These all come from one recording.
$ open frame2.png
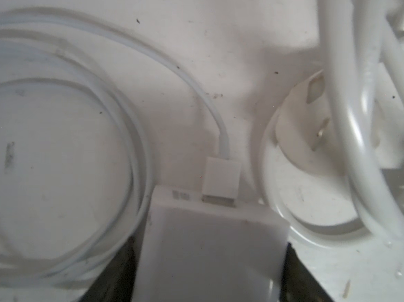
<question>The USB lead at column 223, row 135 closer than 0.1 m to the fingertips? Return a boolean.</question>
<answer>True</answer>
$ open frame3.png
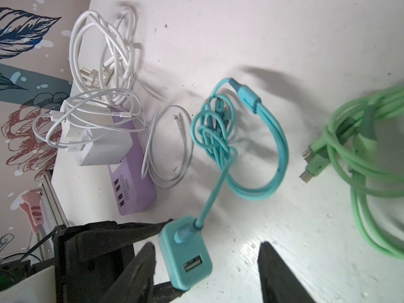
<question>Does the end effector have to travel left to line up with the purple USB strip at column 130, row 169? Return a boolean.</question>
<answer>True</answer>
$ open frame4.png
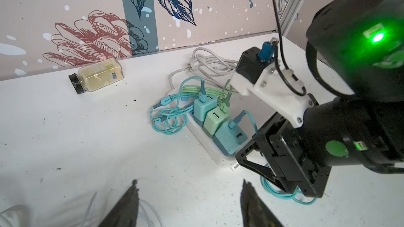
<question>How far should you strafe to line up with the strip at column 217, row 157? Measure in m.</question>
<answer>Right: 0.054 m</answer>
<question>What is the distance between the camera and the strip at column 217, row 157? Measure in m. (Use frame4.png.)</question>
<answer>0.288 m</answer>
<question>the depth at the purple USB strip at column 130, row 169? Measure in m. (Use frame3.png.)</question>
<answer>0.260 m</answer>
